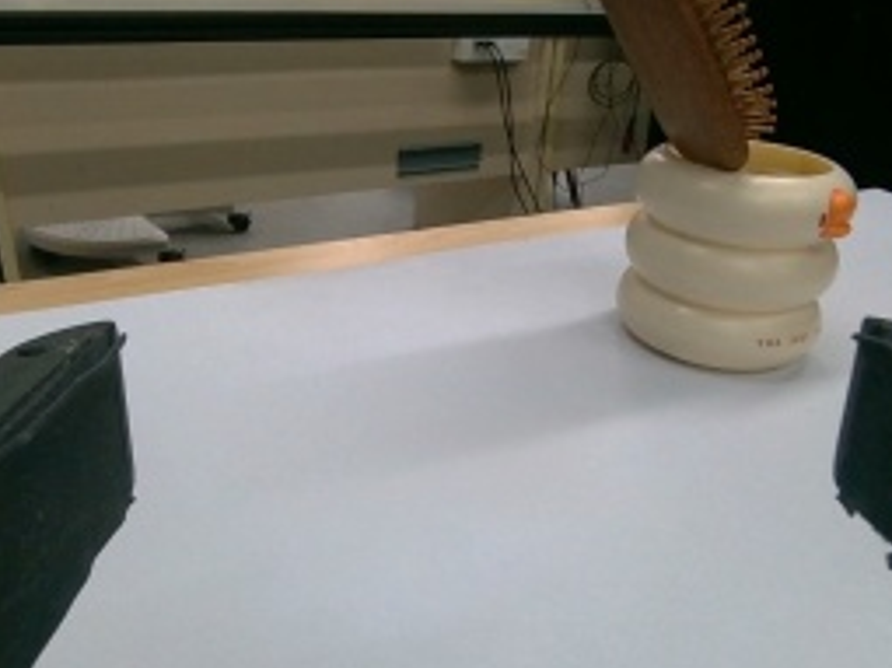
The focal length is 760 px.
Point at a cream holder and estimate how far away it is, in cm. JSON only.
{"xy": [729, 250], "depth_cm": 35.1}
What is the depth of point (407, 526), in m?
0.269
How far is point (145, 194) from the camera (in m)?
1.455
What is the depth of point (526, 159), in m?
1.782
